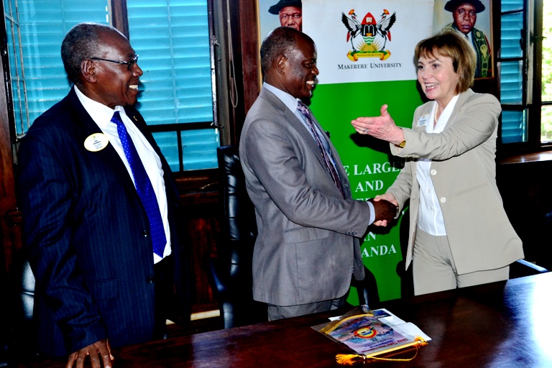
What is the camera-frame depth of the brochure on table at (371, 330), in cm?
168.1
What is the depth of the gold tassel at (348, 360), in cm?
152.0
